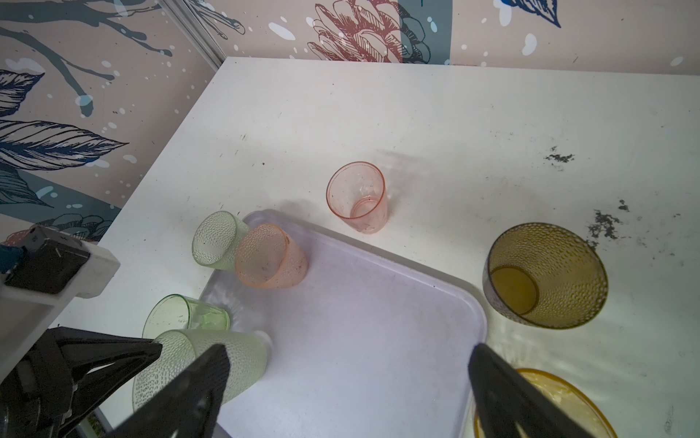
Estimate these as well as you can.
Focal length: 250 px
Q1. Please report the left/right offset of the rectangular plastic tray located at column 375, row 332 from the gripper. I need it in m.
A1. Right by 0.034 metres

Q2. How far ahead of the fingertips is the rectangular plastic tray, measured along the gripper's pointing direction? I need it in m.
A2. About 0.145 metres

